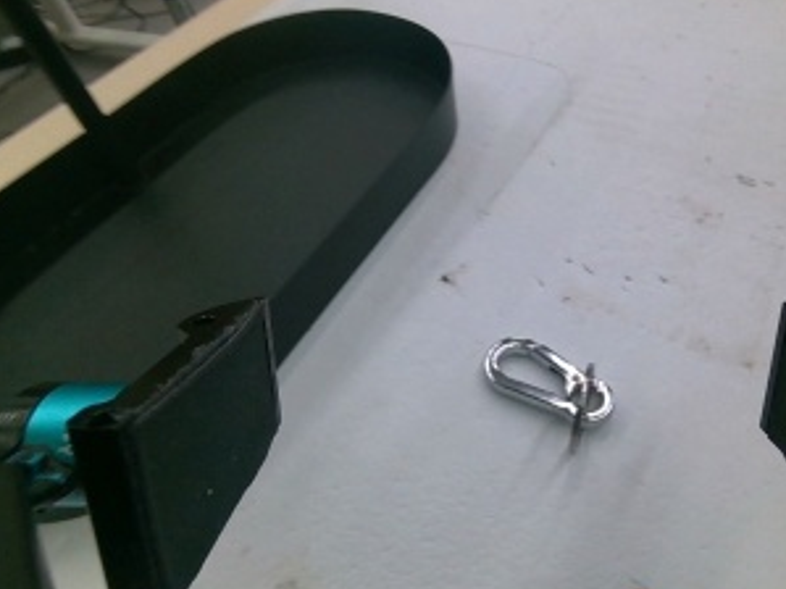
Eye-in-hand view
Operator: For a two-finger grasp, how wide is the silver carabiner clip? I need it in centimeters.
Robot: 2.0
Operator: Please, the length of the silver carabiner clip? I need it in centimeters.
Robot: 4.7
